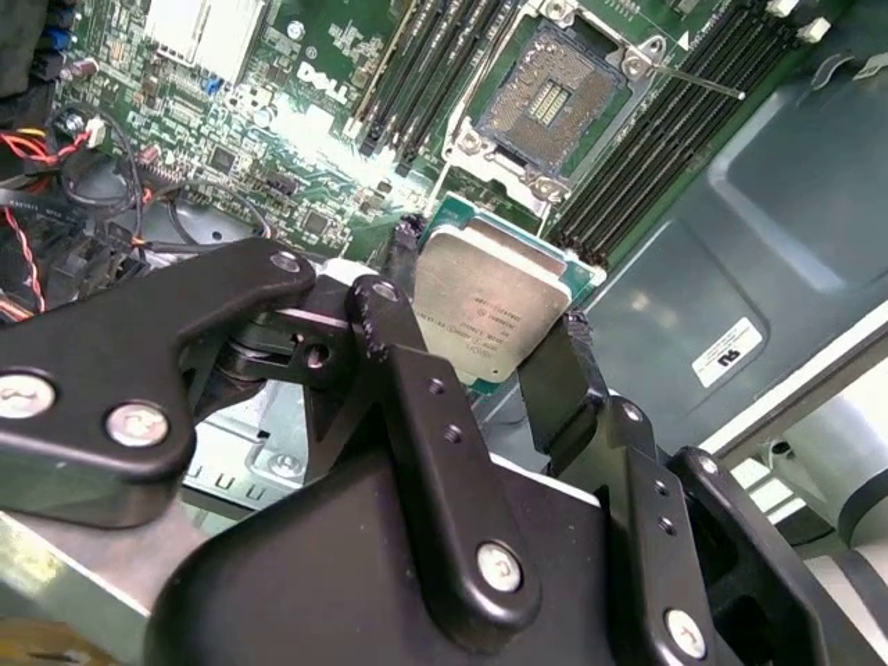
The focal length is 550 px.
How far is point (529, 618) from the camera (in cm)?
6.1
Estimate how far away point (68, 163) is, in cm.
28.7
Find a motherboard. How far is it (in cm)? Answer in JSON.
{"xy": [326, 131], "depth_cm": 28.3}
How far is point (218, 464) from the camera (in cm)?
31.2
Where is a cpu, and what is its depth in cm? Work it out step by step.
Location: (486, 307)
Edges: (417, 262), (545, 335)
Apparent size = √((545 - 417)² + (335 - 262)²) = 147 px
True size ≈ 4.1 cm
Depth = focal length · true size / apparent size = 550 · 4.1 / 147 = 15.3 cm
